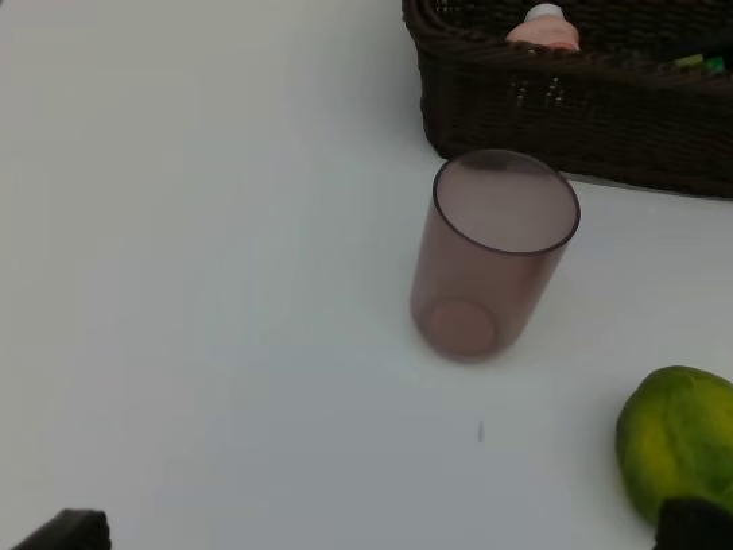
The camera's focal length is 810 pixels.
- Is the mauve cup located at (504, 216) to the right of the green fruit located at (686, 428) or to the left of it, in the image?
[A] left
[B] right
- [A]
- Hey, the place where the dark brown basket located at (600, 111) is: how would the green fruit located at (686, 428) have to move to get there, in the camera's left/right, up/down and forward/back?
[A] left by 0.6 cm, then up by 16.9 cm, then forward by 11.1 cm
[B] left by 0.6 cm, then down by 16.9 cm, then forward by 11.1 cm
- [A]
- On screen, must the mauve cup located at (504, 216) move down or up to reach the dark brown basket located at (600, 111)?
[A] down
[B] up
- [B]
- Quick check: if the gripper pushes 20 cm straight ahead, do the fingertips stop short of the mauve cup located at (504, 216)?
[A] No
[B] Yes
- [B]
